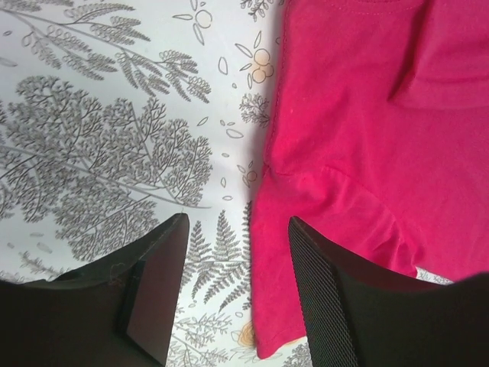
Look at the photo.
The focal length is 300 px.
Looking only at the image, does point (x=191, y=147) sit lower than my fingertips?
No.
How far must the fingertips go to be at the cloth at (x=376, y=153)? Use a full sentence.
Distance from the claw tips to the cloth at (x=376, y=153) is estimated at 128 mm.
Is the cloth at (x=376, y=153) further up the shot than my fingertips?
Yes.
